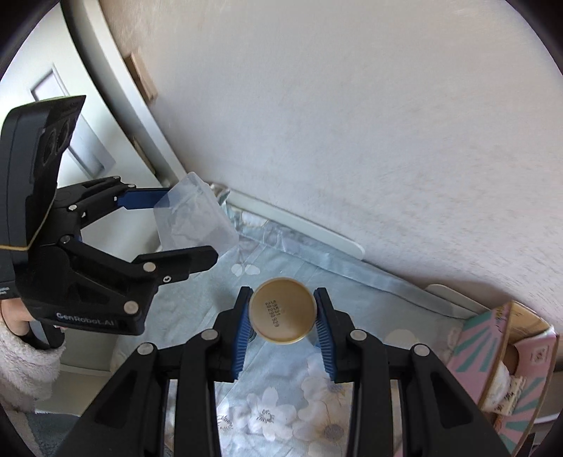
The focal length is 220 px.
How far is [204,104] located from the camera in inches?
7.76

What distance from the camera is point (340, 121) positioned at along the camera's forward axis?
141mm

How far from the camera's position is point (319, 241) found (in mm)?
303

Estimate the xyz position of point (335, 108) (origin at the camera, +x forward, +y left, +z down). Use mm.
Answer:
(134, -41, -97)

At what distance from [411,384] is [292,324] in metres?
0.064

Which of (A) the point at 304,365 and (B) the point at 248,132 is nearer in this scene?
(B) the point at 248,132

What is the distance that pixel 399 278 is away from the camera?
10.13 inches

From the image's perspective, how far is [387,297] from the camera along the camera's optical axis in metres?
0.257

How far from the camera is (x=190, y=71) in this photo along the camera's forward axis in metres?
0.158

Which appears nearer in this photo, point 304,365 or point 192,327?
point 304,365

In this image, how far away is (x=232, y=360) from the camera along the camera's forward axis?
0.070 meters

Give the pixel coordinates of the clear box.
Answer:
(195, 218)

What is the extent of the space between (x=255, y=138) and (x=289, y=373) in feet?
0.907

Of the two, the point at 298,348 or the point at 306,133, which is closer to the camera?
the point at 306,133

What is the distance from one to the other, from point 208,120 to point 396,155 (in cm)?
20.5

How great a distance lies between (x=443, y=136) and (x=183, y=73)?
0.246 m

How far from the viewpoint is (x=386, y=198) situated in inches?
7.03

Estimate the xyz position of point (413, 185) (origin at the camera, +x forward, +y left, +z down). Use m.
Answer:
(0.148, -0.108, -0.044)

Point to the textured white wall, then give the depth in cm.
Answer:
[352,123], 13.7 cm
